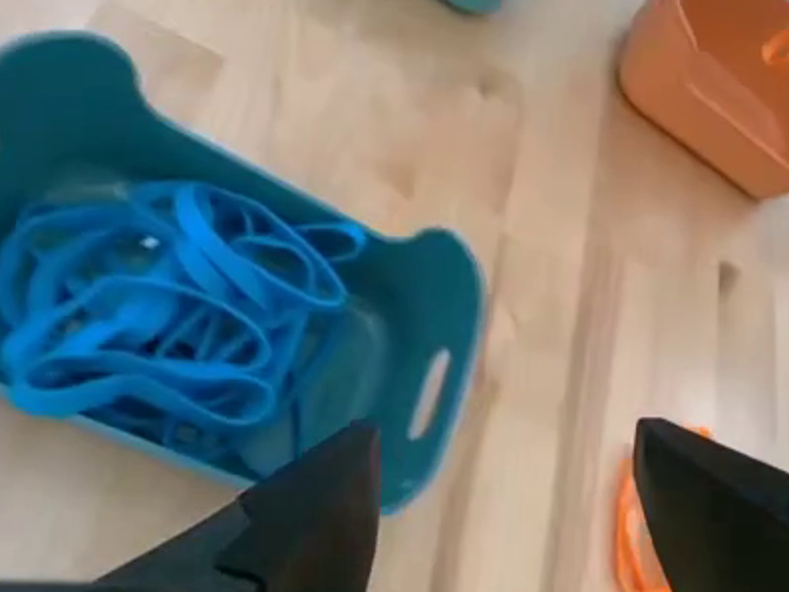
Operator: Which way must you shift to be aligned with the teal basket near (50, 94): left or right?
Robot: Left.
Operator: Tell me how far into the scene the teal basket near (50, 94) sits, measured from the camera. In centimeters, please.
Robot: 18.6 centimetres.
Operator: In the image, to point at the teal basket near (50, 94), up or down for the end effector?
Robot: Up.
